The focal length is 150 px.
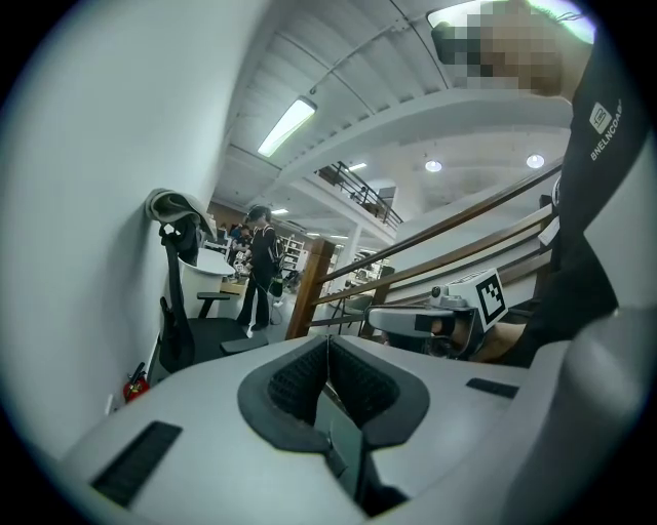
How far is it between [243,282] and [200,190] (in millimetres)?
1384

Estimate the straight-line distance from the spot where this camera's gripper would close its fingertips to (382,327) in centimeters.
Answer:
7.6

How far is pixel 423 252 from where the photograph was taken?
231.4 centimetres

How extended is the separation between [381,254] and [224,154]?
3083 mm

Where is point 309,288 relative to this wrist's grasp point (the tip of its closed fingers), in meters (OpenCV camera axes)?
(-0.189, 0.197, 1.380)

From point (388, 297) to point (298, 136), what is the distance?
9.218ft

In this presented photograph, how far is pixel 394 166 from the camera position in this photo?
384.0 centimetres

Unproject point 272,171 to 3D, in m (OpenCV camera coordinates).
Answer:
(-1.102, -1.818, 2.723)

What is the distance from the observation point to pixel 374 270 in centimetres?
478.8

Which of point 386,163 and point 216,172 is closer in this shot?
point 216,172

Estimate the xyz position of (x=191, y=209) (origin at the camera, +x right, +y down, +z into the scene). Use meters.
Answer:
(-0.517, -0.203, 0.458)

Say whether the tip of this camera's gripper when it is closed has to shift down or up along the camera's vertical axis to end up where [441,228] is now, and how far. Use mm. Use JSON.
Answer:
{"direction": "up", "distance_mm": 257}

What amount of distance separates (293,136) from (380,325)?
98.60 inches

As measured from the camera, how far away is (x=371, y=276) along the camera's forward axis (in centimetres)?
475.3

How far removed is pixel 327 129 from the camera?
5.059 feet

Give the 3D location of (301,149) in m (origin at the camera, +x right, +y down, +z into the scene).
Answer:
(-0.410, -1.748, 2.044)

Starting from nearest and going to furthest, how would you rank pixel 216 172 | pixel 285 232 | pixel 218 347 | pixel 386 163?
1. pixel 218 347
2. pixel 216 172
3. pixel 386 163
4. pixel 285 232

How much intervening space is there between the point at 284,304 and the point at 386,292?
209.0 centimetres

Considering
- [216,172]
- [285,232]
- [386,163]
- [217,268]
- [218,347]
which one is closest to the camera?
[218,347]

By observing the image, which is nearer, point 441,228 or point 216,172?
point 441,228

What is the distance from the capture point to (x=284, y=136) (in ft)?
4.411

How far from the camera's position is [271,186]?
3274 mm

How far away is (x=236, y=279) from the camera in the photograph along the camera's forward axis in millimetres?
1539

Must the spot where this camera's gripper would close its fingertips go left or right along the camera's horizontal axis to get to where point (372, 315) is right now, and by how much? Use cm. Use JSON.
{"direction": "right", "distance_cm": 4.3}

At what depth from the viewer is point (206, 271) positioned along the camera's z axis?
114.6 cm

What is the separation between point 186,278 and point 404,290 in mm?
2704

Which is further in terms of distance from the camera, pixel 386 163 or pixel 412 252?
pixel 386 163
